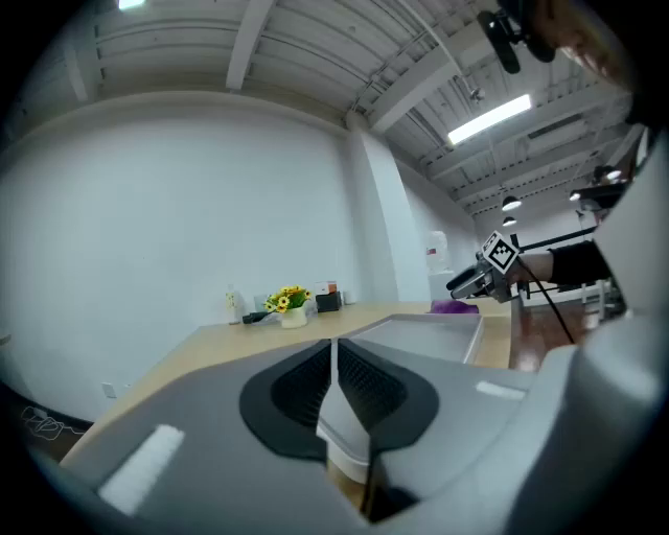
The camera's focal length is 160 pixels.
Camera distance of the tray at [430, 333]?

About 0.29 m

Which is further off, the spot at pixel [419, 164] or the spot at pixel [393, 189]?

The spot at pixel [419, 164]

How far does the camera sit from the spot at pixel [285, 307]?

About 0.55 m

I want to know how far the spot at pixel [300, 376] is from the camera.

About 0.07 m

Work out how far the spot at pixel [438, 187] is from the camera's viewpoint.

About 3.14 m

